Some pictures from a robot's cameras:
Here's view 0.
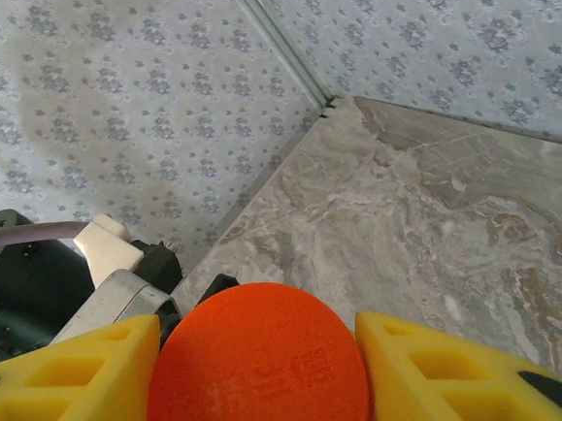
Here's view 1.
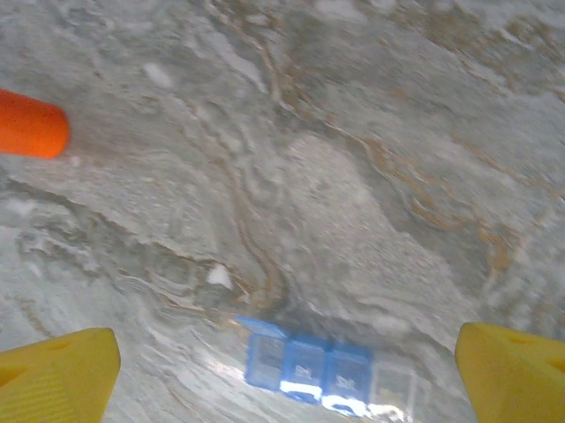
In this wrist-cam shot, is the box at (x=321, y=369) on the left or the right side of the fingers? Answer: right
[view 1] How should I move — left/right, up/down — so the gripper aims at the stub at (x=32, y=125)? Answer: 21.3 cm to the left and 1.5 cm up
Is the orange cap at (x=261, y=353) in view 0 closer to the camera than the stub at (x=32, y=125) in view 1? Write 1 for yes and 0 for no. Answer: 1
